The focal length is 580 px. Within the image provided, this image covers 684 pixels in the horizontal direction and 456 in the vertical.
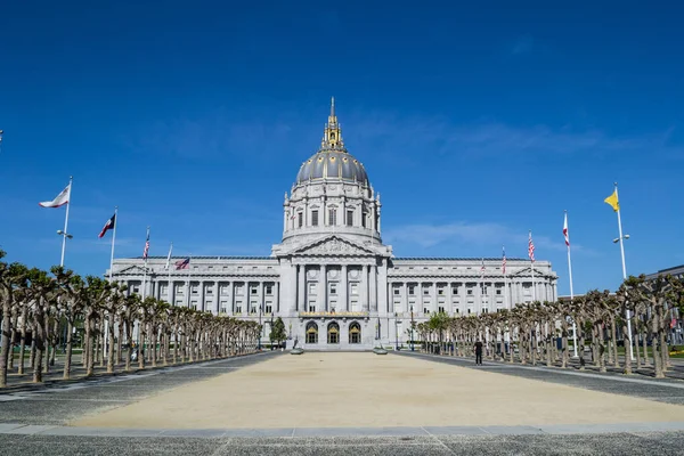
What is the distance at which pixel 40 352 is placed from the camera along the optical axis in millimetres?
29953

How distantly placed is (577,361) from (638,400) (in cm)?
3850

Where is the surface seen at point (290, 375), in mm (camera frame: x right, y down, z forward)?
(-3204, 9118, 35531)

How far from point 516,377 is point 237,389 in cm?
1659

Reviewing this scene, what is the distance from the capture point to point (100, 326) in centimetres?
5316

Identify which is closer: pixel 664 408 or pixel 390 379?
pixel 664 408

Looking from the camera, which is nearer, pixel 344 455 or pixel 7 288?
pixel 344 455

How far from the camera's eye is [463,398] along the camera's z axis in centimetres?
2119

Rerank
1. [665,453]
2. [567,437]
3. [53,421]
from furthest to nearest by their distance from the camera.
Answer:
[53,421]
[567,437]
[665,453]

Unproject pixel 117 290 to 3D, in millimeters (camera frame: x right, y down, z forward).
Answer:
(-18106, 5022, 46500)

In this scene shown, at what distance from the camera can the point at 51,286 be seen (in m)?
34.0

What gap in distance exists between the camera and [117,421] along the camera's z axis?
15.3m

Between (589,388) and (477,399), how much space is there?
8098 mm

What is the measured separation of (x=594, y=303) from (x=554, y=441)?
36320 mm

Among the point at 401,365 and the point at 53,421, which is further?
the point at 401,365

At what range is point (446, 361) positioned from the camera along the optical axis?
55219mm

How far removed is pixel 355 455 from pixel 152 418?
7.47m

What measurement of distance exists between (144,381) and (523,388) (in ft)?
64.5

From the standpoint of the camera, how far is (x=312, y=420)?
51.4 feet

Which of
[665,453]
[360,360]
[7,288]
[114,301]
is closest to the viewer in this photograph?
[665,453]

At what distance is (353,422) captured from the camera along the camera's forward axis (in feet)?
49.9

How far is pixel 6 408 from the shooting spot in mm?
17766

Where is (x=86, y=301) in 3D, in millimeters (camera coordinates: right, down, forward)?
(-16835, 4837, 37844)
